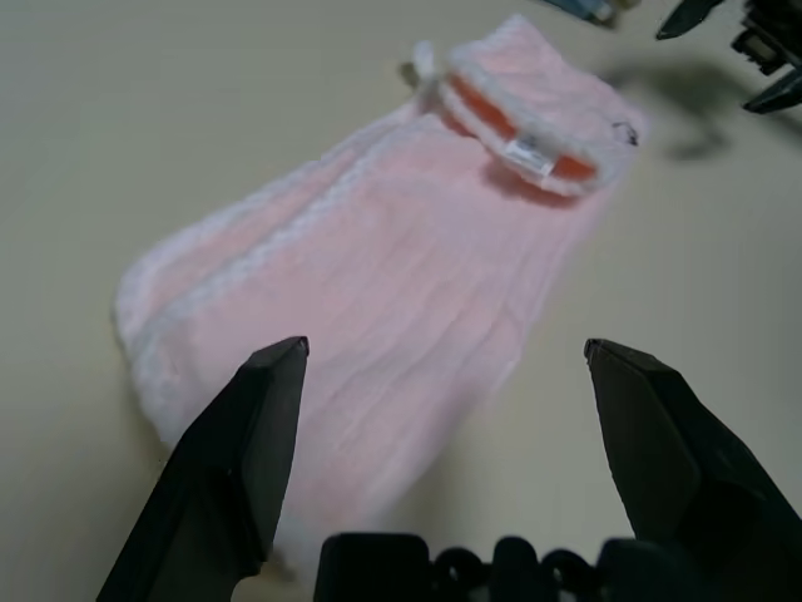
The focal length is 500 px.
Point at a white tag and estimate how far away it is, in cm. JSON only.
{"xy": [524, 151], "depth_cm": 24.8}
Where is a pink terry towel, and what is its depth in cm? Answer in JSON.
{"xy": [410, 250], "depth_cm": 21.4}
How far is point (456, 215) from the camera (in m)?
0.233
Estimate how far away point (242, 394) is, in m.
0.088
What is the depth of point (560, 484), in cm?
18.7
